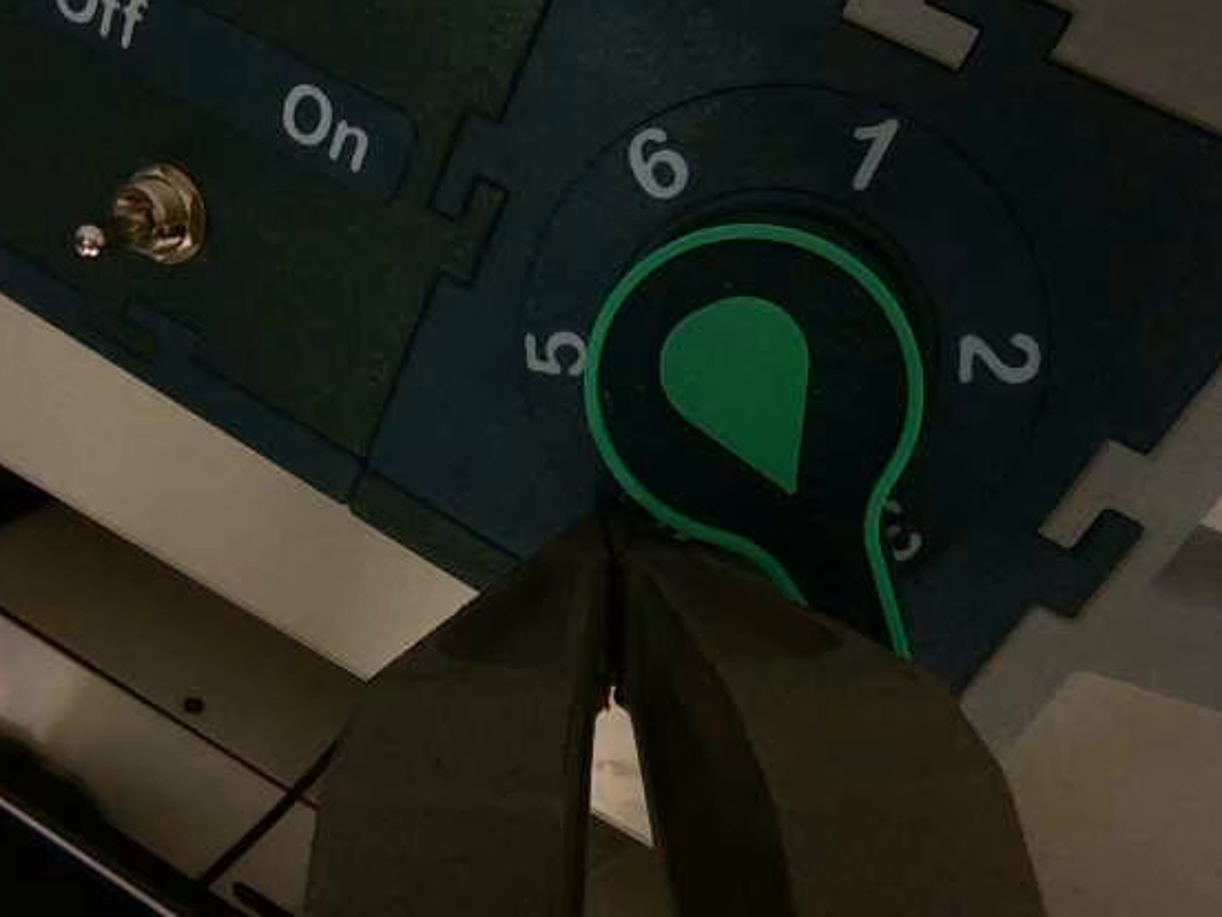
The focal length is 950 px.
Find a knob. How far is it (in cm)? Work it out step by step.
Position in the image: (756, 408)
Edges: (587, 423), (916, 443)
Span in the image = sqrt((916 - 587)**2 + (443 - 423)**2) = 330 px
Actual span ~ 4.0 cm
Distance from the camera = focal length * actual span / span in the image = 950 * 4.0 / 330 = 11.5 cm
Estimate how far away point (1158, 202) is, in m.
0.114
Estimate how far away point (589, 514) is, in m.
0.139
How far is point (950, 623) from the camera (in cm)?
13.7
